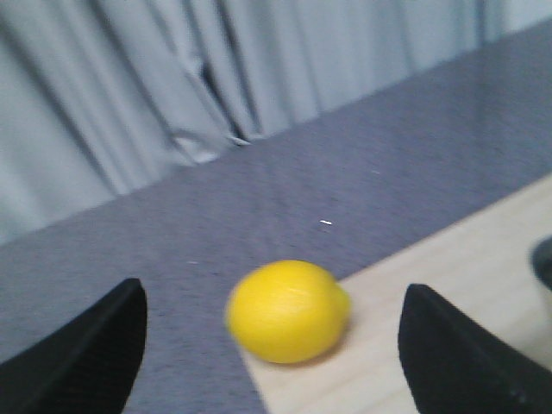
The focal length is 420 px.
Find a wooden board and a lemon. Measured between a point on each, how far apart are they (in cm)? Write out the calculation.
Wooden board: at (474, 262), depth ~ 35.2 cm
Lemon: at (288, 310), depth ~ 27.1 cm
Difference in the image plane ~ 15.6 cm
Depth difference = 35.2 - 27.1 = 8.1 cm
Total distance = sqrt(difference in the image plane**2 + depth difference**2) = sqrt(15.6**2 + 8.1**2) = 17.6 cm
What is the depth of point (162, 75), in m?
0.529
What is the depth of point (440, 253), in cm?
36.7
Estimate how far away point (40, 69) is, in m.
0.502
